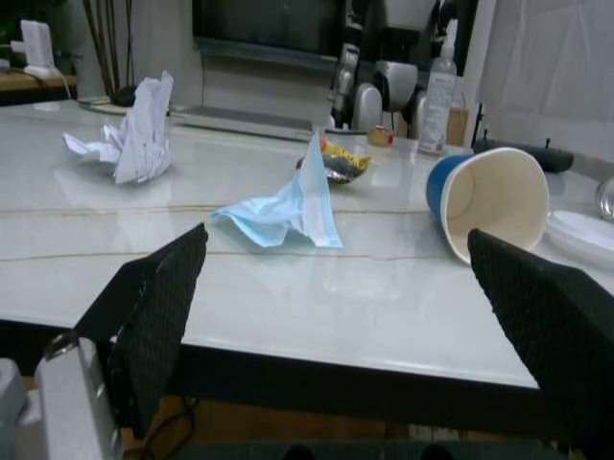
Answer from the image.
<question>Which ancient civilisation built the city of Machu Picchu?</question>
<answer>Machu Picchu was built by the Inca civilisation.</answer>
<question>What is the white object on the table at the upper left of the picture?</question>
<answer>A crumpled piece of paper</answer>
<question>Assess if the paper cup @ (484, 201) is at a larger distance from the camera than the spot at (231, 351).</question>
<answer>yes</answer>
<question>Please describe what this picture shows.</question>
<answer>The picture shows an open gripper in front of a glossy white table scattered with crumpled paper, a light-blue face mask, a shiny wrapper and a blue paper cup on its side, with robotic equipment and a dark screen in the background.</answer>
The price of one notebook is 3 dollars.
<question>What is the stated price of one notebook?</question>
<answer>The stated price of one notebook is 3 dollars.</answer>
<question>Can you tell how far the spot at (119, 69) is from the camera? Round it.</question>
<answer>2.42 metres</answer>
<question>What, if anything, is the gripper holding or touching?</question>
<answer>The gripper is not holding anything; its fingers are open and empty.</answer>
